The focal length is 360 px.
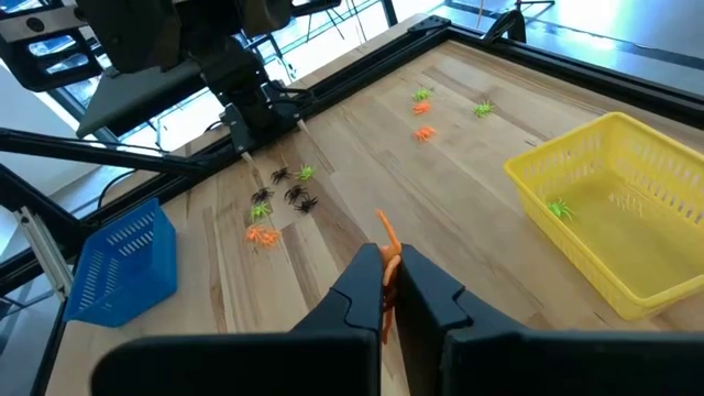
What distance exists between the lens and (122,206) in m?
0.624

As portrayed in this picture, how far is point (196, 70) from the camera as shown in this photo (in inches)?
36.64

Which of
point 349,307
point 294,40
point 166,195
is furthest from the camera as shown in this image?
point 294,40

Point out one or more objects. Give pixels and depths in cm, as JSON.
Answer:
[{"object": "orange spider", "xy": [385, 255], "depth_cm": 9.6}]

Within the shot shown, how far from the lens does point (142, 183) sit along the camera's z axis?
67.7cm

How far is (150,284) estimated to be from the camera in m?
0.411

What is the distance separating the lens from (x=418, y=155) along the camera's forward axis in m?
0.453

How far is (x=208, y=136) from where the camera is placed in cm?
72.0

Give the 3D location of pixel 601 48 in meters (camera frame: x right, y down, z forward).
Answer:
(1.335, -0.827, 1.945)

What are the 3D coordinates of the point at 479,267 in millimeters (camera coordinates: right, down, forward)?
(107, 62, 319)

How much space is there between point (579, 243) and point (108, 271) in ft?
1.827

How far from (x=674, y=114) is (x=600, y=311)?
230mm

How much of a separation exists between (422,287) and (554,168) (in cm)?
30.0

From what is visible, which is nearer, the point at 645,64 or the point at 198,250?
the point at 198,250

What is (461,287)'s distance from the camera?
0.076m

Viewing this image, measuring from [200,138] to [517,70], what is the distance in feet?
1.980

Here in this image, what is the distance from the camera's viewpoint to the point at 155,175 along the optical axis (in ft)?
2.227

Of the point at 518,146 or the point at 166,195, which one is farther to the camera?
the point at 166,195
